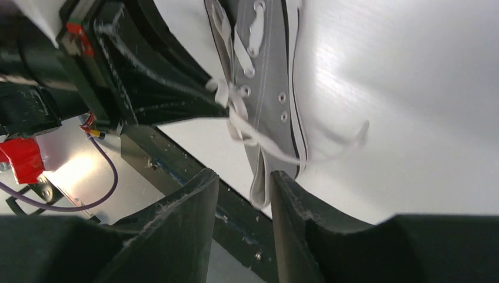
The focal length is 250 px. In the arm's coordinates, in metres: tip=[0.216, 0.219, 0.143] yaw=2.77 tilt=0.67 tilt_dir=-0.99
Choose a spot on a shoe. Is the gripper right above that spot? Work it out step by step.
Shoe: at (255, 48)
Going straight down, the gripper lands at: (317, 104)
Offset right in the image: about -0.041 m
Offset up in the image: about 0.055 m
Image right, in the arm's axes = (cos(yaw), sin(yaw)) = (cos(2.77), sin(2.77)) = (-0.932, 0.363)
Image up, in the arm's axes = (-sin(yaw), cos(yaw)) = (-0.363, -0.932)
Move = offset right * image right + offset up * image up = -0.041 * (-0.932, 0.363) + 0.055 * (-0.363, -0.932) = (0.018, -0.066) m
Goal = tip + move = (0.216, 0.219) + (0.018, -0.066) = (0.234, 0.153) m
Distance to move = sqrt(0.018^2 + (-0.066)^2) = 0.068 m
Lined up (within 0.02 m)? 0.068 >= 0.02, so no
